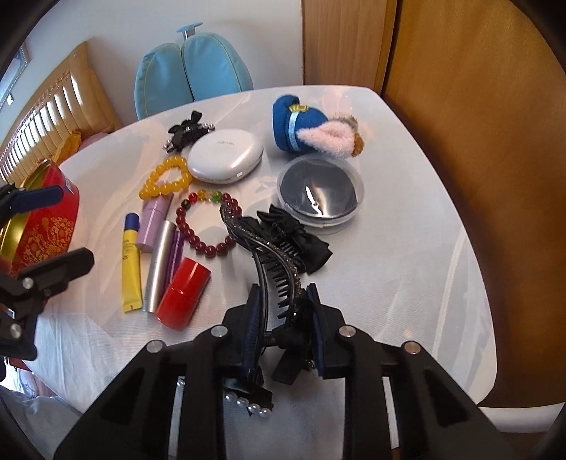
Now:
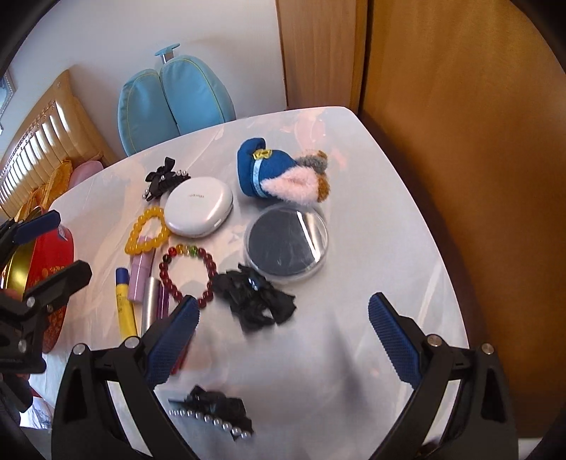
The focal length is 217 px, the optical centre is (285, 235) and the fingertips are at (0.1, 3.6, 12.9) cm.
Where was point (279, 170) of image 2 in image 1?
[316, 122]
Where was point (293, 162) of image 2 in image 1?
[329, 119]
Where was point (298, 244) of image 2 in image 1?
[333, 191]
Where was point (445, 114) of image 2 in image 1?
[466, 98]
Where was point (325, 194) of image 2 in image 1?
[360, 148]
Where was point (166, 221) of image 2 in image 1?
[189, 167]
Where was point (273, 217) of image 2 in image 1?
[307, 166]
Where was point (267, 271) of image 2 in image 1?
[303, 213]
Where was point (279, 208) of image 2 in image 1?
[312, 160]
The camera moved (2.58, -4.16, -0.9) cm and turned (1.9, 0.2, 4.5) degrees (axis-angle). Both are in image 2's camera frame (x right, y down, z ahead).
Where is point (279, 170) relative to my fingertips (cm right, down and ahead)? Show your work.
In image 1: (316, 122)
Lens distortion: too large to triangulate
Estimated depth ≈ 19.8 cm
Right of the camera ≈ -0.6 cm
Down from the camera ≈ -6.2 cm
Offset = (right, down, depth) - fingertips = (-0.6, -6.2, 19.8) - (0.1, 3.6, 12.9) = (-0.7, -9.8, 6.9) cm
Between the fingers? no
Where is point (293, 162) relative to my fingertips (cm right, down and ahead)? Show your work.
In image 1: (329, 119)
Lens distortion: too large to triangulate
Estimated depth ≈ 20.8 cm
Right of the camera ≈ 0.8 cm
Down from the camera ≈ -7.3 cm
Offset = (right, down, depth) - fingertips = (0.8, -7.3, 20.8) - (0.1, 3.6, 12.9) = (0.7, -10.9, 7.9) cm
Between the fingers? no
